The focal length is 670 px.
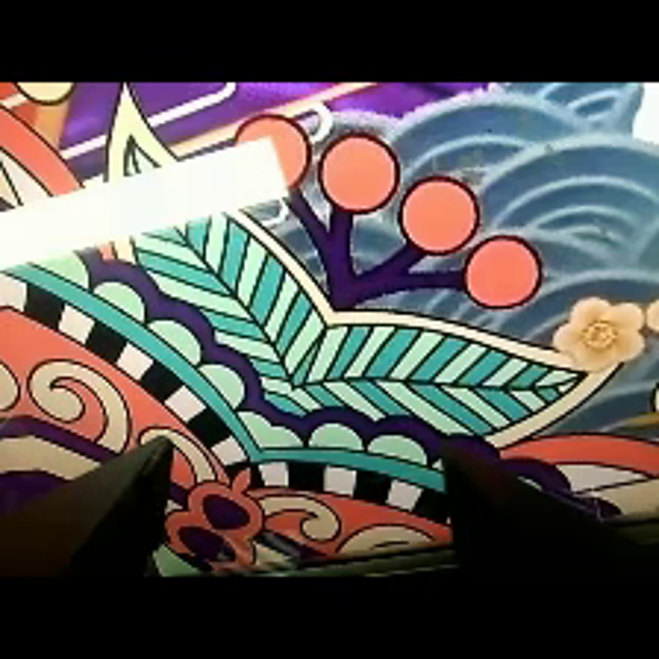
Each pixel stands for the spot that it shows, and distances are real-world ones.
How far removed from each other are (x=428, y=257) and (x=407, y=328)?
3.3cm

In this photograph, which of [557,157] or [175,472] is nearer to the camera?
[557,157]

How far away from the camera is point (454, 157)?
260 mm

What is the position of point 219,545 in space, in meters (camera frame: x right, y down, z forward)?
(-0.039, 0.102, 0.384)

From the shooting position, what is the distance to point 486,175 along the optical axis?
0.856 feet

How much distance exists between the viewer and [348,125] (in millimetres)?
261

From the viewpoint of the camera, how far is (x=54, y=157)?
0.291 metres

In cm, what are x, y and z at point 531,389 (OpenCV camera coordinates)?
(10.8, 1.0, 30.0)

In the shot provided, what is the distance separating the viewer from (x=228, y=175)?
0.918ft

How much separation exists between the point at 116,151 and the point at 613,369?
0.230 metres

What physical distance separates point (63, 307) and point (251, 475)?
12.7 cm

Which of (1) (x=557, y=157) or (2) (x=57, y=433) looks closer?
(1) (x=557, y=157)

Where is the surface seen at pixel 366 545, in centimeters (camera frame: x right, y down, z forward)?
(4.2, 9.6, 36.4)

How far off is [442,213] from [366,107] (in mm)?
51

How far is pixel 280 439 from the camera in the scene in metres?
0.340

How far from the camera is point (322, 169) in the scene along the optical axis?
27.1 centimetres

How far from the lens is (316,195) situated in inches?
10.91

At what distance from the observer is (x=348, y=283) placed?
29.3cm

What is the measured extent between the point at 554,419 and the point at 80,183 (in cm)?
23.4

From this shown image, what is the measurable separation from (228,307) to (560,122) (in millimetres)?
154
